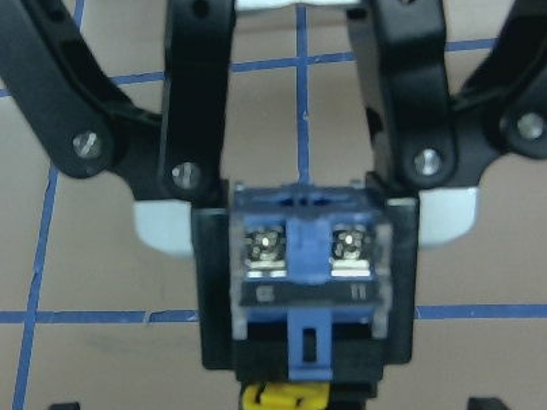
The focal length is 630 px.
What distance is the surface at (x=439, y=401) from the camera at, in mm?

Around 456 mm

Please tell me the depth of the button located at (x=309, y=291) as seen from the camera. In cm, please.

Around 14.4 cm

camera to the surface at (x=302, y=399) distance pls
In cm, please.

Around 16.7 cm

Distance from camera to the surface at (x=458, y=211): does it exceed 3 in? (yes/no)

Yes

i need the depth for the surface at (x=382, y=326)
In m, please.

Around 0.149 m

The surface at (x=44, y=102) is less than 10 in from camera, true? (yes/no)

Yes

